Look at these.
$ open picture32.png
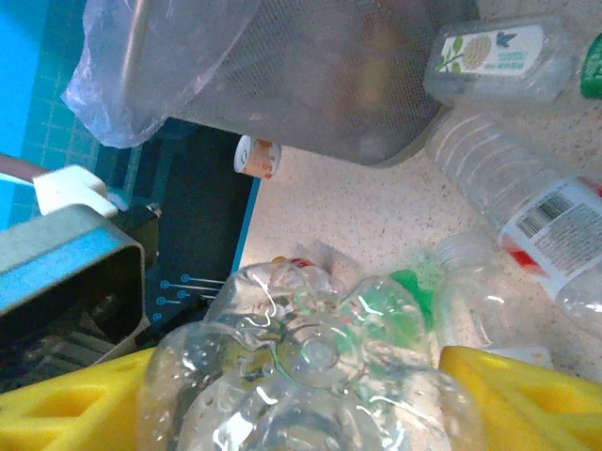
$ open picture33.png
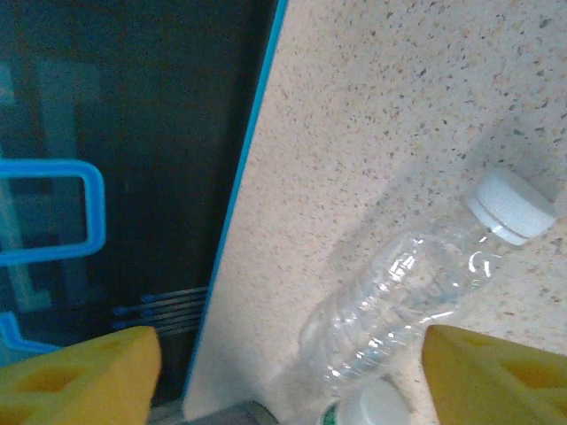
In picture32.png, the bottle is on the right.
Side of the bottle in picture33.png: right.
